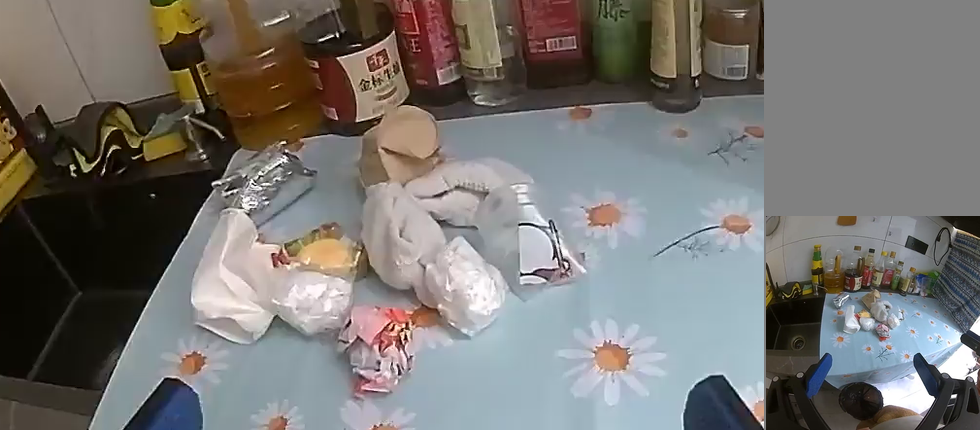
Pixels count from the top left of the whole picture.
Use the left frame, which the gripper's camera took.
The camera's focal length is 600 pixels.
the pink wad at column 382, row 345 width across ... 4.3 cm
